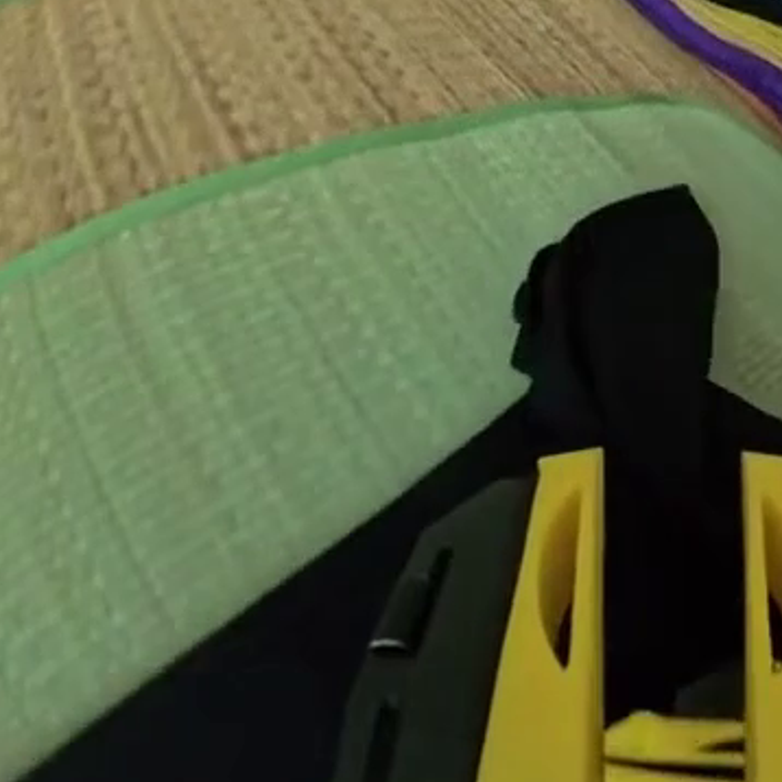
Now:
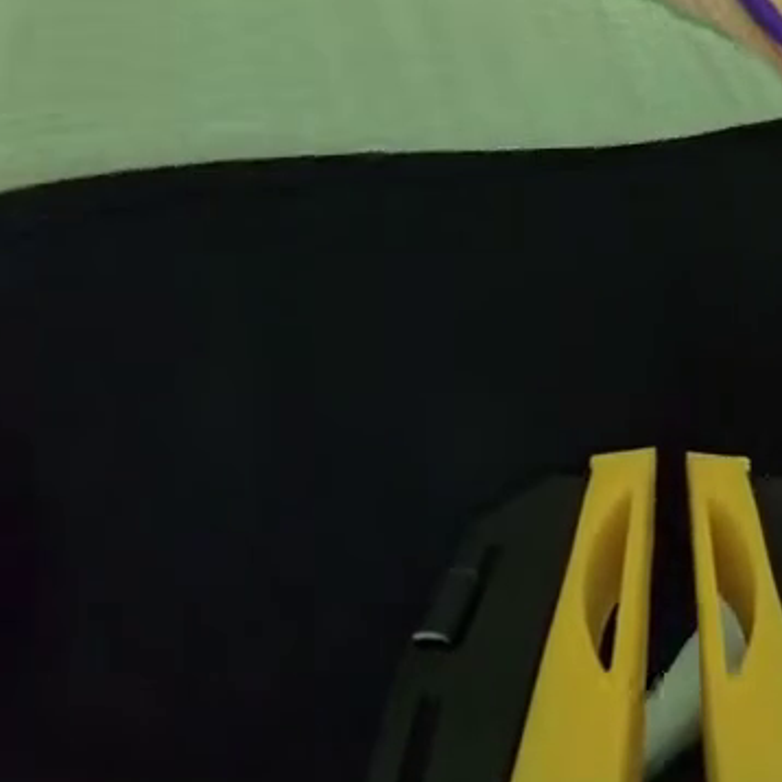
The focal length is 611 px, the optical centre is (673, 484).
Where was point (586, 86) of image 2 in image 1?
[452, 313]
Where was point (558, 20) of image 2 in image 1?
[392, 217]
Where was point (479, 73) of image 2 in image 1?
[279, 400]
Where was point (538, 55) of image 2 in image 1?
[367, 304]
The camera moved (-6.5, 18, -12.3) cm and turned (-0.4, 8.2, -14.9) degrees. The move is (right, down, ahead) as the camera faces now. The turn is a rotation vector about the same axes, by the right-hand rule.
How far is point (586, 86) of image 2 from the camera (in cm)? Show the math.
Match in image 1: (452, 313)
Lens distortion: too large to triangulate
Estimated depth ≈ 41.0 cm
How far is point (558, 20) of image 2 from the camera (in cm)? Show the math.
Match in image 1: (392, 217)
Lens distortion: too large to triangulate
Estimated depth ≈ 41.1 cm
